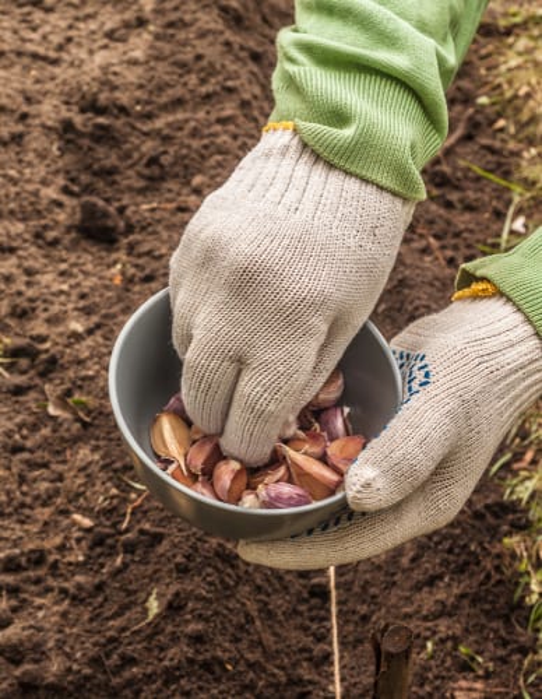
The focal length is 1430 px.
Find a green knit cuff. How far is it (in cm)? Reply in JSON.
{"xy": [361, 125], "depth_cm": 68.7}
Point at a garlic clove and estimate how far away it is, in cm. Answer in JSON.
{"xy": [310, 473], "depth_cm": 69.6}
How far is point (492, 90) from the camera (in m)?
1.108
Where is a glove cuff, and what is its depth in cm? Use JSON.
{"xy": [306, 183], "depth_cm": 69.5}
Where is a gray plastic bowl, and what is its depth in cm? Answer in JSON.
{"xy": [162, 376], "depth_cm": 74.9}
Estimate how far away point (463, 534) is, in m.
0.855
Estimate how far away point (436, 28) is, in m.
0.742
